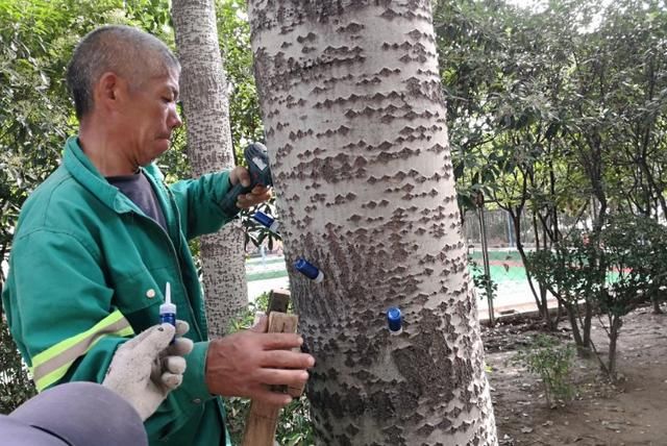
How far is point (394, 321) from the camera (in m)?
1.224
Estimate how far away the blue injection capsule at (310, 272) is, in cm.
128.4
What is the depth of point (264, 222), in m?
1.833
